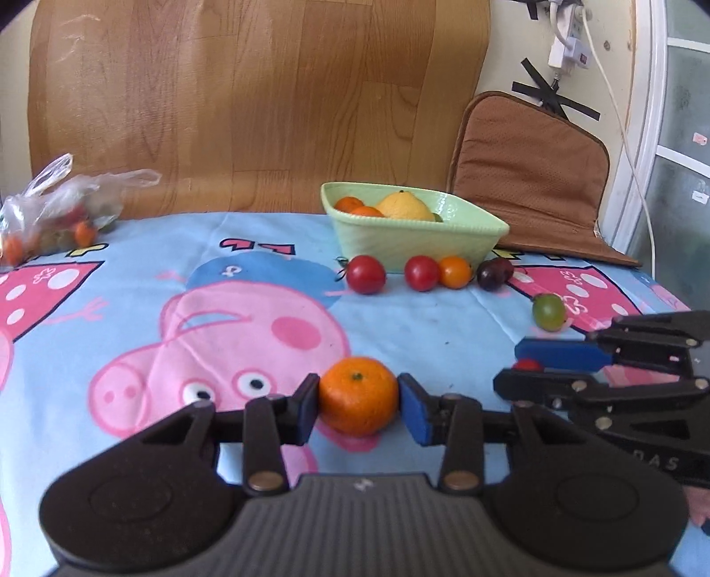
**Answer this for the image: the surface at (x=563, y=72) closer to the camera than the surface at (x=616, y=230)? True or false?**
True

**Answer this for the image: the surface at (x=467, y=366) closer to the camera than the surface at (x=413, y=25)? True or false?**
True

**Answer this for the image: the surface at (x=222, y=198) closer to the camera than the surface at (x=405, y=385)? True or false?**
False

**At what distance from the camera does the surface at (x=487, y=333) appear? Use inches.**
8.8 inches

